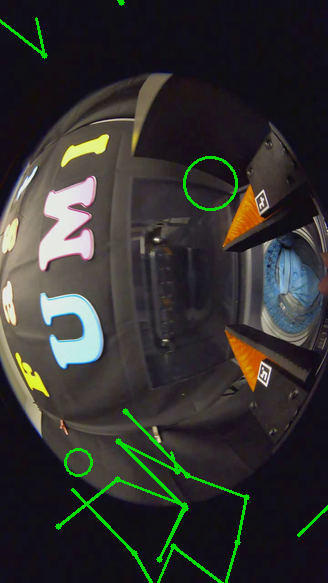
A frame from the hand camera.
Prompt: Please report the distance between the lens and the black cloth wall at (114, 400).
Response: 516 millimeters

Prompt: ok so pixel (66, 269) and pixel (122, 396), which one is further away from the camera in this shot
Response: pixel (122, 396)

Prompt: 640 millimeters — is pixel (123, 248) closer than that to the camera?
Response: yes

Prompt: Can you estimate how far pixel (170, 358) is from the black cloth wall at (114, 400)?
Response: 407 millimeters

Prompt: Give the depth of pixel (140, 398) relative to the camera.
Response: 572 millimeters

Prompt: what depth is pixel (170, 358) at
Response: 578 millimeters

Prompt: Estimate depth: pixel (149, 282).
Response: 520 millimeters

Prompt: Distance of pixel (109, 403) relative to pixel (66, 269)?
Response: 651 millimeters

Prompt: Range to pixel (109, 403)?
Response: 506 millimeters

